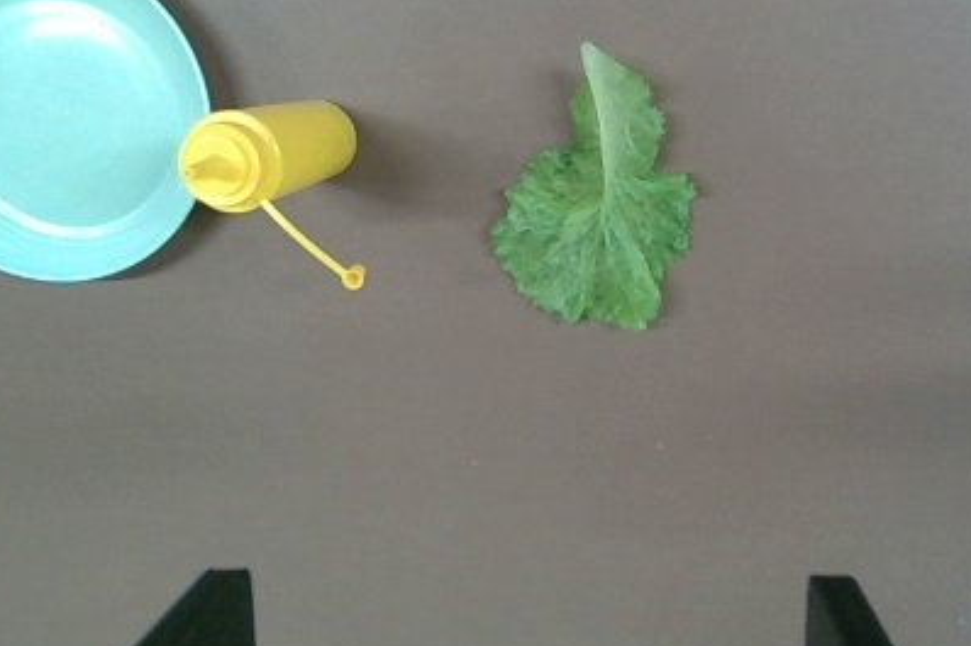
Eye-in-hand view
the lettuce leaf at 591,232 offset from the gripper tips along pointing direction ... 41.0 centimeters
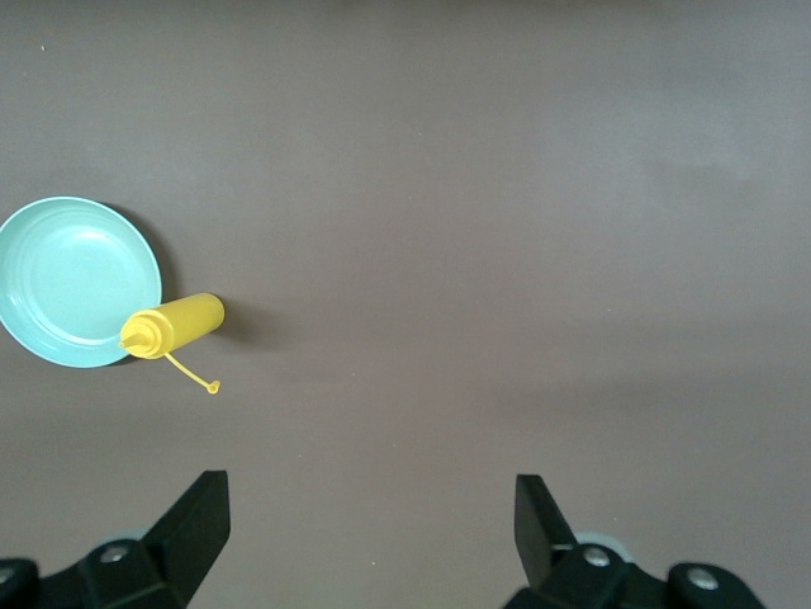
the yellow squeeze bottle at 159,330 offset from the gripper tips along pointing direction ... 28.6 centimeters
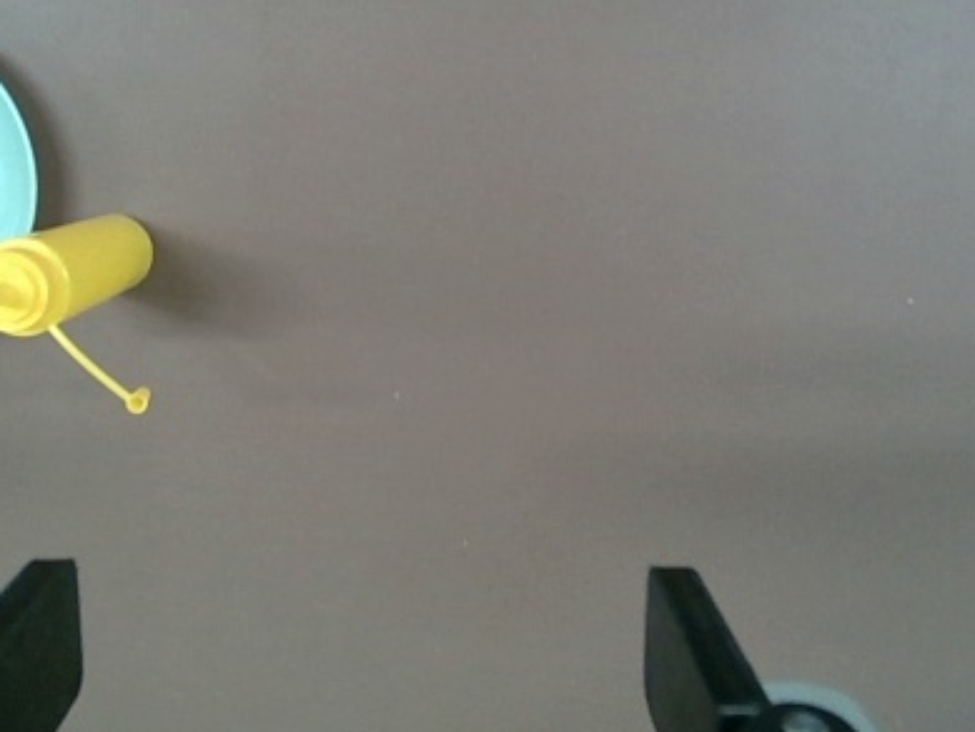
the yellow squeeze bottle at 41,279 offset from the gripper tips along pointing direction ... 28.6 centimeters
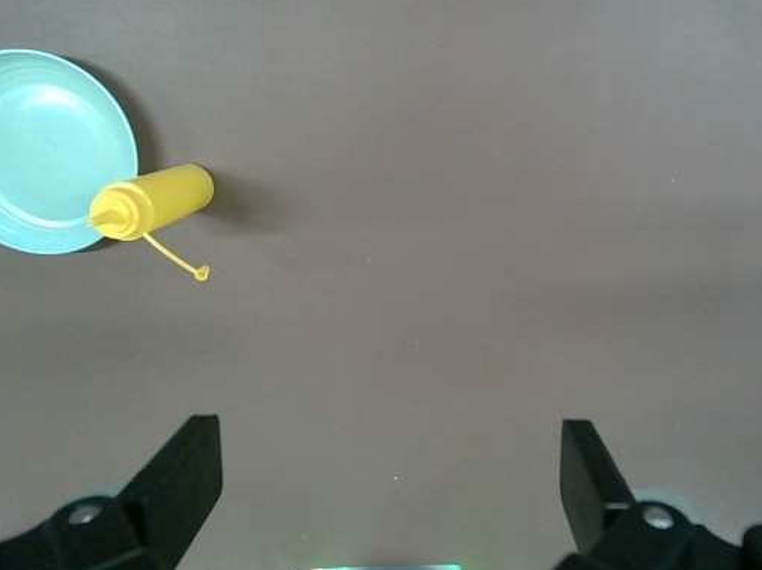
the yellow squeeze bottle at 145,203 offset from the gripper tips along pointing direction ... 29.8 centimeters
